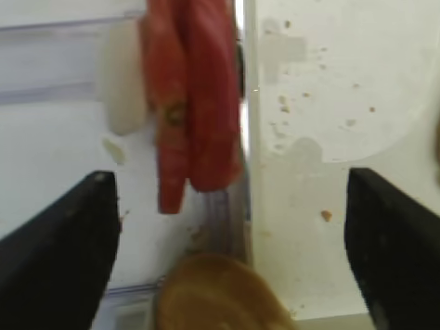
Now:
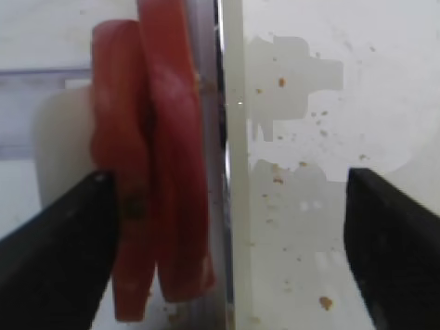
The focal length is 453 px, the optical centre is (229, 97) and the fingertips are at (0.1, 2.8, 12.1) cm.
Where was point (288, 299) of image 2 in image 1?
[294, 215]
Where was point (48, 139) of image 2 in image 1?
[111, 58]
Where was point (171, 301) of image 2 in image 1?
[204, 192]
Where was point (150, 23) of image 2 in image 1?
out of view
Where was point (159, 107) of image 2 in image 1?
[197, 30]
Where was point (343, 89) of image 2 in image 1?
[340, 27]
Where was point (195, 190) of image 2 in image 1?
[227, 93]
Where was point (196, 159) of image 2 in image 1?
[228, 66]
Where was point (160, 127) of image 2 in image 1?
[196, 48]
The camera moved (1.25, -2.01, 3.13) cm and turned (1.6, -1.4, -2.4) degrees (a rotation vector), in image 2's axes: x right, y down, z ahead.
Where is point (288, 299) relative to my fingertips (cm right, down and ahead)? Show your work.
Match in image 1: (294, 215)
Lens distortion: small
Without the rotation = (294, 215) rotated by (-1.6, 1.4, 2.4) degrees = (301, 232)
Disparity in y = 232 - 299 = -67 px
Pixels from centre = 232 - 97 = 135 px
Depth = (focal length * move down - pixels from centre * move ahead) / disparity = (453 * (-2.01) - 135 * 3.13) / (-67) = (-910.53 - 422.55) / (-67) = -1333.08 / (-67) = 19.9 cm
Right of the camera = (x - centre x) * depth / focal length = (288 - 229) * 19.9 / 453 = 2.6 cm
Down from the camera = (y - centre y) * depth / focal length = (299 - 97) * 19.9 / 453 = 8.9 cm
From the fingertips = (right, down, depth) - fingertips = (2.6, 8.9, 19.9) - (0.1, 2.8, 12.1) = (2.5, 6.1, 7.8) cm
Between the fingers? no
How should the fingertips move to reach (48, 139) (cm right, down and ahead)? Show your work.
Match in image 1: (111, 58)
Lens distortion: small
Without the rotation = (111, 58) rotated by (-1.6, 1.4, 2.4) degrees = (124, 66)
Disparity in x = 124 - 48 = 76 px
Pixels from centre = 124 - 229 = -105 px
Depth = (focal length * move right - pixels from centre * move ahead) / disparity = (453 * 1.25 - (-105) * 3.13) / 76 = (566.25 - (-328.65)) / 76 = 894.9 / 76 = 11.8 cm
Right of the camera = (x - centre x) * depth / focal length = (48 - 229) * 11.8 / 453 = -4.7 cm
Down from the camera = (y - centre y) * depth / focal length = (139 - 97) * 11.8 / 453 = 1.1 cm
From the fingertips = (right, down, depth) - fingertips = (-4.7, 1.1, 11.8) - (0.1, 2.8, 12.1) = (-4.8, -1.7, -0.3) cm
Between the fingers? maybe
